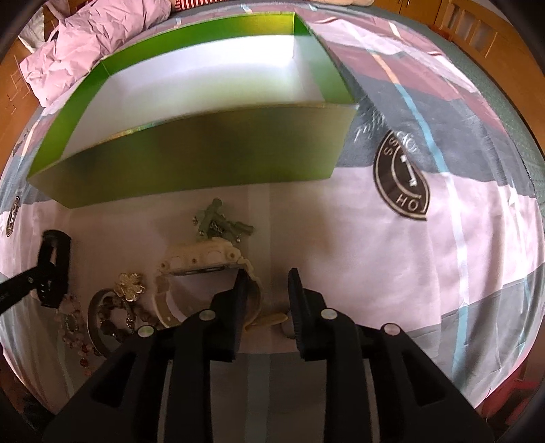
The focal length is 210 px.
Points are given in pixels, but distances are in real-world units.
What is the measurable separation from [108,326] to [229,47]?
1.065ft

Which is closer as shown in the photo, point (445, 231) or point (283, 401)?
point (283, 401)

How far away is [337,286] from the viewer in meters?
0.13

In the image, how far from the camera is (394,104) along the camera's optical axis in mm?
189

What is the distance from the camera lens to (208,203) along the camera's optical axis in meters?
0.15

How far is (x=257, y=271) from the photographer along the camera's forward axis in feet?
0.44

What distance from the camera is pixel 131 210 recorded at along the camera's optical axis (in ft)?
0.49

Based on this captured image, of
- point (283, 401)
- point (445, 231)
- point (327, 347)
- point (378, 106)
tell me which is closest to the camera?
point (327, 347)

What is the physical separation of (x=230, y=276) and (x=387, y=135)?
167 millimetres

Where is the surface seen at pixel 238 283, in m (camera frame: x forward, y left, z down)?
(0.103, 0.015, 0.031)

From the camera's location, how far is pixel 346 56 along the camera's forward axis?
228 mm

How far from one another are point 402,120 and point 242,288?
0.23 metres

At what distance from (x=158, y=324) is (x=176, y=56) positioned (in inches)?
11.90

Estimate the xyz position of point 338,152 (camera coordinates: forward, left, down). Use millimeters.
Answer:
(122, -44, -44)

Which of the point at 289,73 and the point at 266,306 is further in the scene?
the point at 289,73

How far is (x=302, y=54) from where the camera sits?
16.7cm

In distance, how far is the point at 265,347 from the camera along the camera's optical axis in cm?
11.6

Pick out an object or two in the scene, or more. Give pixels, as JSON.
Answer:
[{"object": "cream watch", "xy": [204, 269]}]
